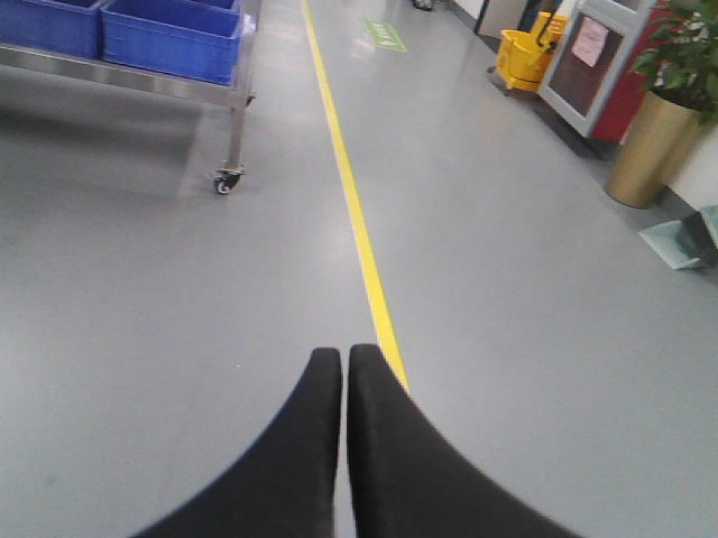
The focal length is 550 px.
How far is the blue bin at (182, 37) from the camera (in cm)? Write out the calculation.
Real size ≈ 41.7 cm
Endpoints: (103, 23), (238, 48)
Size in pixels = √((238 − 103)² + (48 − 23)²) = 137 px
Distance from the camera = focal length × real size / size in pixels = 550 × 41.7 / 137 = 167.4 cm
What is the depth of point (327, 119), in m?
2.82
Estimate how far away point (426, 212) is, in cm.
226.6
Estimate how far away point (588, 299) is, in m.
2.01
